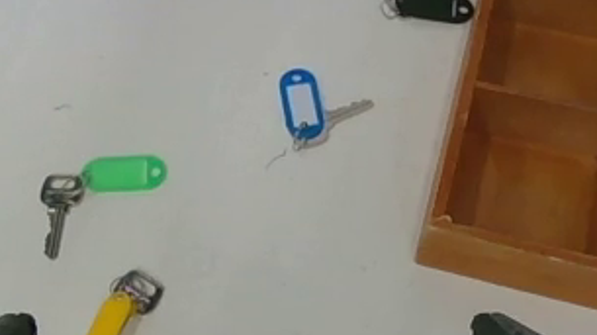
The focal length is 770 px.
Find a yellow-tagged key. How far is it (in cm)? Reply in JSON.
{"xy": [134, 292], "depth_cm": 41.0}
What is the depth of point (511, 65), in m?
0.45
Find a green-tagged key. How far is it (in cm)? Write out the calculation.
Location: (137, 171)
Edges: (83, 173), (165, 173)
Size in the image = 165 - 83 = 82 px
Physical size ≈ 4.7 cm
Depth = focal length × physical size / size in the image = 770 × 4.7 / 82 = 44.1 cm
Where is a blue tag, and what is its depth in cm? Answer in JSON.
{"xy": [298, 87], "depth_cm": 45.6}
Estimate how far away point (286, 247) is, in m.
0.42
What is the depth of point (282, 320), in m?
0.41
